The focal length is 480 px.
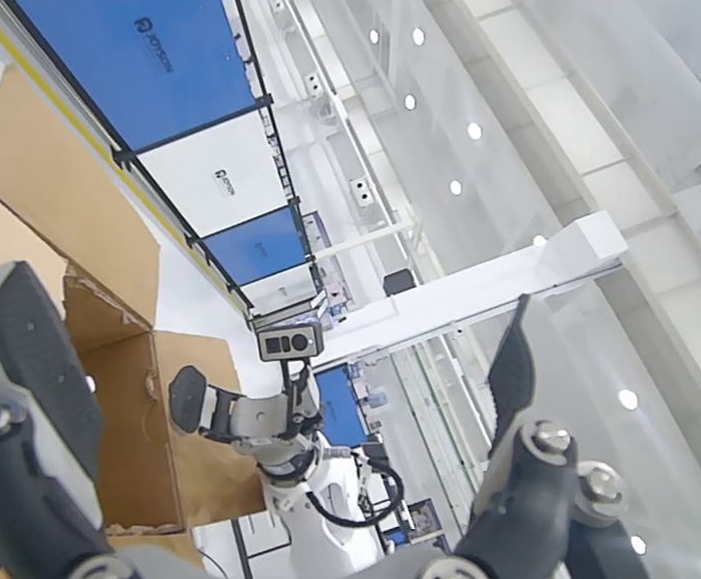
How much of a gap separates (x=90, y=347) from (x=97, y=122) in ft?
9.518

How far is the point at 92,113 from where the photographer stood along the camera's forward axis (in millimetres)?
2765

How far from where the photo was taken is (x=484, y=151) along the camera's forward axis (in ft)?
23.170

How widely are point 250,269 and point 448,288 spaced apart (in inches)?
97.55

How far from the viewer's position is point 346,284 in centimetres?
725.9

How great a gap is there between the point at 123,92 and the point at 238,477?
9.336 feet

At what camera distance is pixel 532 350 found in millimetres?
96

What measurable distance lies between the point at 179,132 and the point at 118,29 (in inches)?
35.51

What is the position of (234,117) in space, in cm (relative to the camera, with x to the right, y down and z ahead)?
(-79.7, -120.3, 322.8)

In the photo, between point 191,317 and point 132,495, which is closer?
point 132,495

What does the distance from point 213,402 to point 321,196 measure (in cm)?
680.0

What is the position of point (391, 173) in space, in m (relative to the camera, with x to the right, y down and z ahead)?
(0.638, -1.836, 7.706)

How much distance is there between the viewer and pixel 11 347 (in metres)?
0.080

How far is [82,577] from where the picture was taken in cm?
5.8

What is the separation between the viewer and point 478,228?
7.616m

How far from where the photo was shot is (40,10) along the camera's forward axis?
2.079 meters

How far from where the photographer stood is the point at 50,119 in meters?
0.397

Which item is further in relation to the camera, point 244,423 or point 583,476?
point 244,423

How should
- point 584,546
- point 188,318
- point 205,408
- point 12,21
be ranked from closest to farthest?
point 584,546, point 205,408, point 12,21, point 188,318

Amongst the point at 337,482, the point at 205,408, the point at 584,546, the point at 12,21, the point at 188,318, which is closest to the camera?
the point at 584,546

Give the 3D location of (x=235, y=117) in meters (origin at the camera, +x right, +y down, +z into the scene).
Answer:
(-0.790, -1.203, 3.229)

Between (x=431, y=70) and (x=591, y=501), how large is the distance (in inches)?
310.47

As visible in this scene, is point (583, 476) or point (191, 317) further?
point (191, 317)
